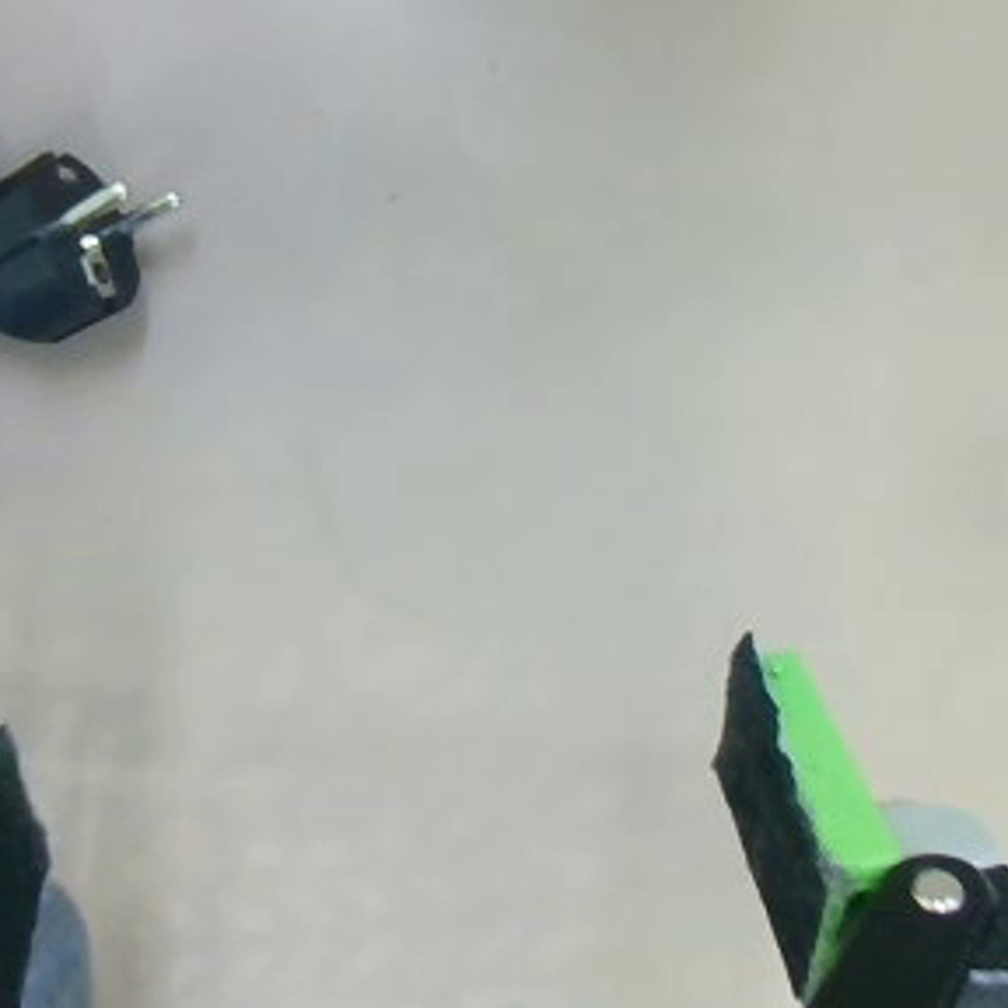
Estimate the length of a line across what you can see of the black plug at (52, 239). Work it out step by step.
Physical span: about 3.9 cm
Edge pixels: (17, 333), (82, 163)
Span in the image = sqrt((82 - 17)^2 + (333 - 163)^2) = 182 px
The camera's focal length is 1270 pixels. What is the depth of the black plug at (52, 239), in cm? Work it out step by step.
Distance from the camera = focal length * physical span / span in the image = 1270 * 3.9 / 182 = 27.2 cm
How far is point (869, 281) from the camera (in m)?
0.275
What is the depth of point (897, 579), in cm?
27.6
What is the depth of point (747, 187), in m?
0.275
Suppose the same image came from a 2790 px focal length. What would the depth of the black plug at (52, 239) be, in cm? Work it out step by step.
Distance from the camera = focal length * physical span / span in the image = 2790 * 3.9 / 182 = 59.8 cm
